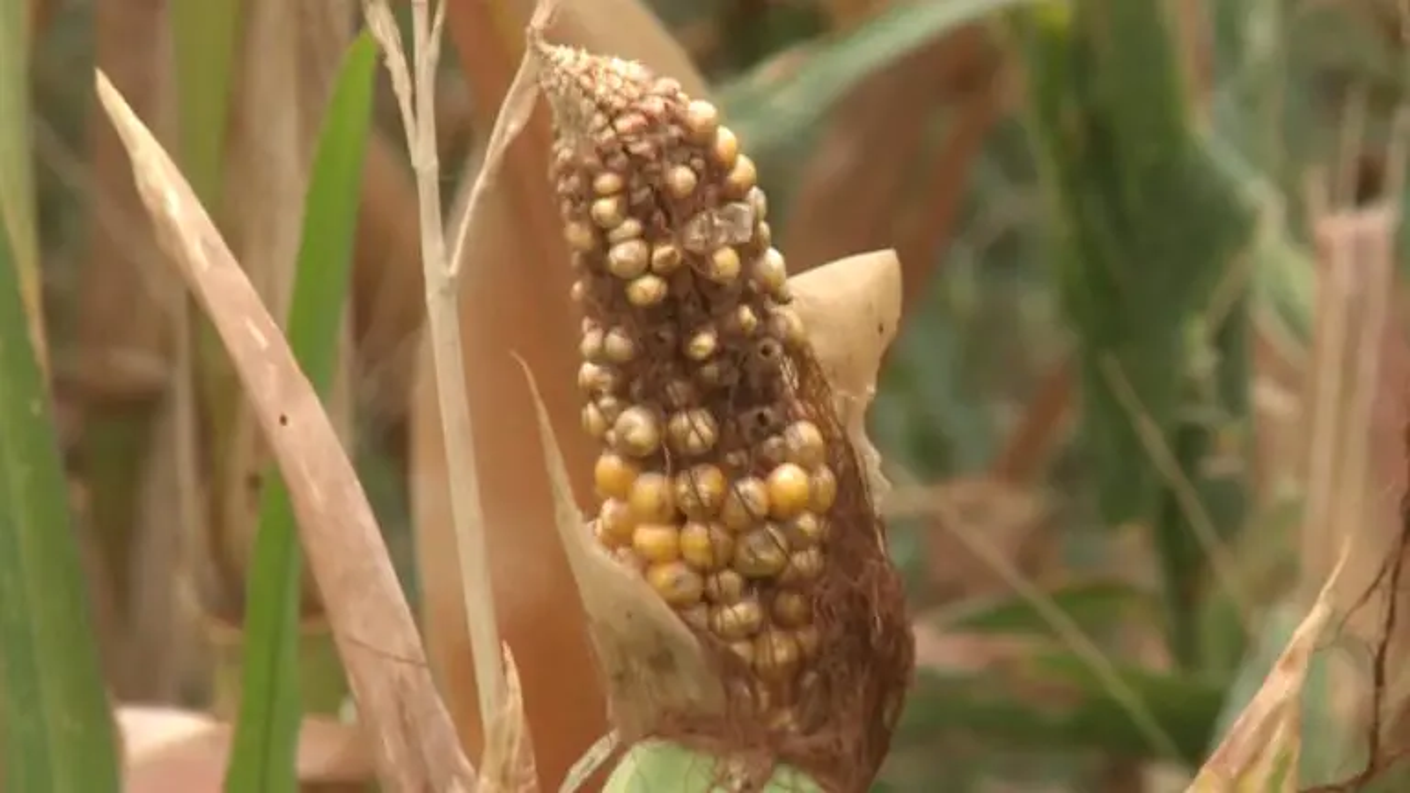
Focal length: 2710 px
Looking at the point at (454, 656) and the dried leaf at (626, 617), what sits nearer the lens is the dried leaf at (626, 617).
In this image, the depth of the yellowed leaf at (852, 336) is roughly 20in.
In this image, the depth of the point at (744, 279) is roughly 19in.
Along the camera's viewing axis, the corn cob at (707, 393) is 19in out.
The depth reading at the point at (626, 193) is 18in.
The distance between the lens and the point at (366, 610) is 20in.
